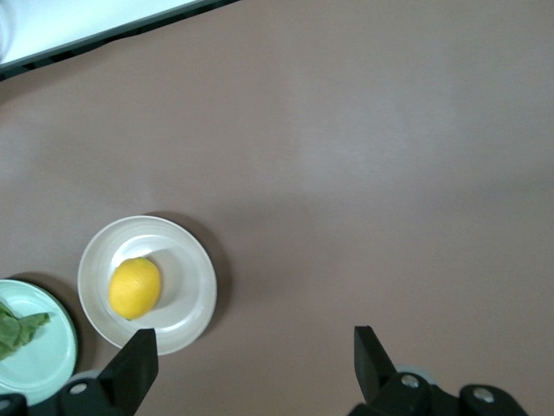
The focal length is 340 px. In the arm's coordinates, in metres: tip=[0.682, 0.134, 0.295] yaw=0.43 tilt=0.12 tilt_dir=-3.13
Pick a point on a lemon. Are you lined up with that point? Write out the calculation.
Lemon: at (135, 283)
Going straight down, the gripper lands at: (293, 237)
Error right in the picture ≈ -0.203 m
Error up in the picture ≈ -0.053 m
Picture right, in the arm's axes = (cos(yaw), sin(yaw)) = (cos(0.43), sin(0.43)) = (0.909, 0.417)
Picture up, in the arm's axes = (-sin(yaw), cos(yaw)) = (-0.417, 0.909)
Move = error right × picture right + error up × picture up = -0.203 × (0.909, 0.417) + (-0.053) × (-0.417, 0.909) = (-0.162, -0.133) m
Target = tip + move = (0.682, 0.134) + (-0.162, -0.133) = (0.520, 0.001) m
Distance to move = √((-0.162)² + (-0.133)²) = 0.210 m
Lined up (within 0.02 m)? 0.210 ≥ 0.02, so no
